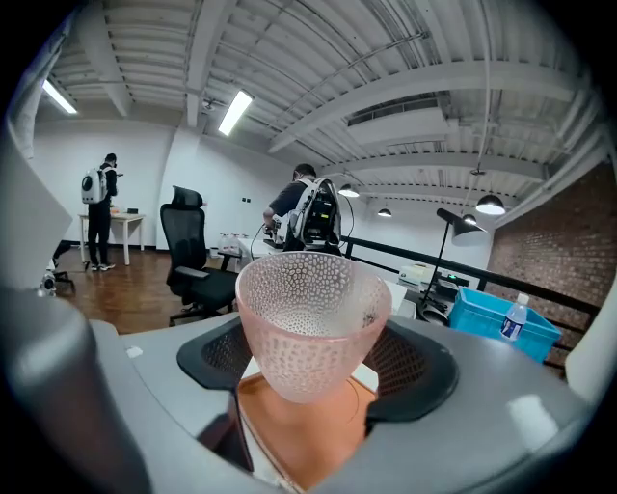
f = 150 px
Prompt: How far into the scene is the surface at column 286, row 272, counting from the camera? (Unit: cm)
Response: 9.8 cm

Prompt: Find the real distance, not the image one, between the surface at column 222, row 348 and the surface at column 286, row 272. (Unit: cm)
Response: 5.9 cm

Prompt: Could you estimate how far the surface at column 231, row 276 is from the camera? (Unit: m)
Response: 1.165 m

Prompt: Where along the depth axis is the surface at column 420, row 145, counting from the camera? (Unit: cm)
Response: 221.3 cm

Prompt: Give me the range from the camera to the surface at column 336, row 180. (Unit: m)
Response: 4.747 m

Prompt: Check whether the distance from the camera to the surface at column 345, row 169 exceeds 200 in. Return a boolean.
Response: false

